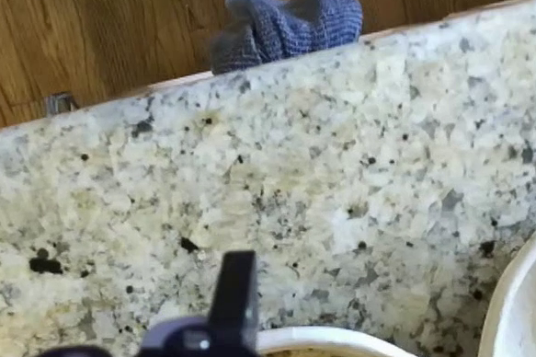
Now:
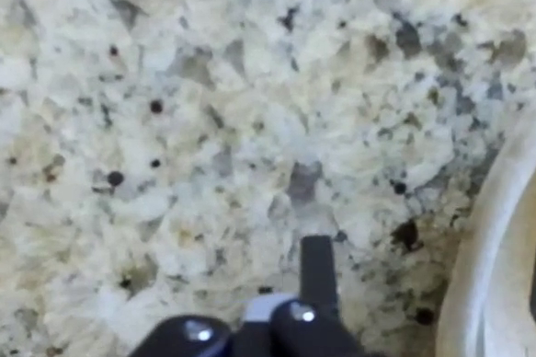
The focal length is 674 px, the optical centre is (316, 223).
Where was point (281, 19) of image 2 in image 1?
[476, 122]
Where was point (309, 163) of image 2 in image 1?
[458, 192]
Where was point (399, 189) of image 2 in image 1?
[493, 223]
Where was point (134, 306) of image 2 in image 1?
[348, 223]
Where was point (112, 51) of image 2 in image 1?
[399, 106]
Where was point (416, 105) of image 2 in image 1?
[518, 186]
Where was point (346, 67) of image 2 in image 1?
[494, 155]
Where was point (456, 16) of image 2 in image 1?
out of view
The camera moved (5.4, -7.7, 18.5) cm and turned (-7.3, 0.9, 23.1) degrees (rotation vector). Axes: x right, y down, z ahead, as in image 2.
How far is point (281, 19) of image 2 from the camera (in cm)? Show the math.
Same point in image 1: (476, 122)
Lens distortion: small
Corrected for the turn = (476, 122) rotated by (7.3, -0.9, -23.1) degrees = (399, -20)
Parallax in x = 399 - 281 = 118 px
Pixels from centre = 399 - 316 = 83 px
Depth = (focal length * move right - pixels from centre * move ahead) / parallax = (674 * 5.4 - 83 * 18.5) / 118 = (3639.6 - 1535.5) / 118 = 2104.1 / 118 = 17.8 cm
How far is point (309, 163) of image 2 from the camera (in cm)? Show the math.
Same point in image 1: (458, 192)
Lens distortion: small
Corrected for the turn = (458, 192) rotated by (7.3, -0.9, -23.1) degrees = (409, 55)
Parallax in y = 55 - 163 = -108 px
Pixels from centre = 55 - 223 = -168 px
Depth = (focal length * move down - pixels from centre * move ahead) / parallax = (674 * (-7.7) - (-168) * 18.5) / (-108) = (-5189.8 - (-3108)) / (-108) = -2081.8 / (-108) = 19.3 cm
